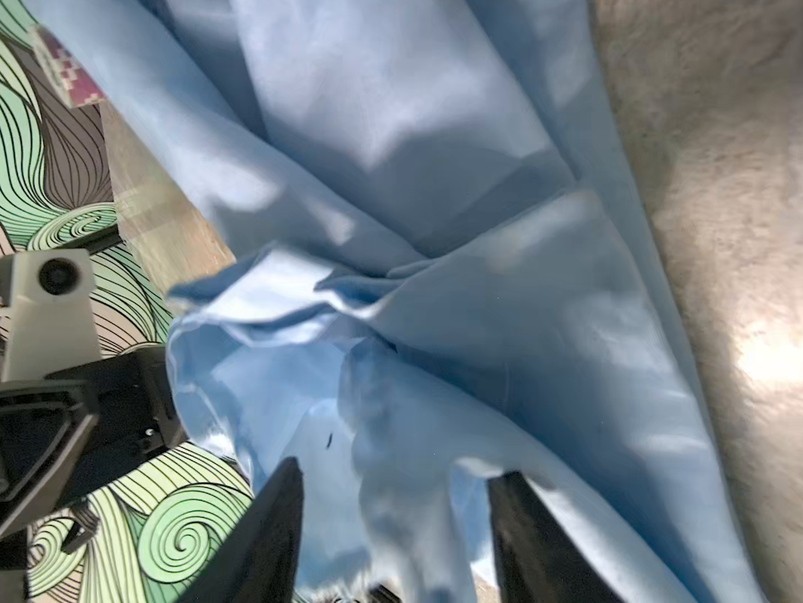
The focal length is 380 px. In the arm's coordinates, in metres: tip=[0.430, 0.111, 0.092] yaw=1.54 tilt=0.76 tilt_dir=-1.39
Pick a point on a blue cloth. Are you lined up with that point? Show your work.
Blue cloth: pixel (358, 88)
Spot straight below the gripper: (535, 306)
Gap right in the image ≈ -0.056 m
Gap up in the image ≈ 0.070 m
Image right, in the arm's axes = (cos(yaw), sin(yaw)) = (cos(1.54), sin(1.54)) = (0.031, 1.000)
Image up, in the arm's axes = (-sin(yaw), cos(yaw)) = (-1.000, 0.031)
Move = gap right × image right + gap up × image up = -0.056 × (0.031, 1.000) + 0.070 × (-1.000, 0.031) = (-0.072, -0.054) m
New position = tip + move = (0.430, 0.111) + (-0.072, -0.054) = (0.358, 0.057) m
Length of the move = √((-0.072)² + (-0.054)²) = 0.090 m
Lined up (within 0.02 m)? 0.090 ≥ 0.02, so no
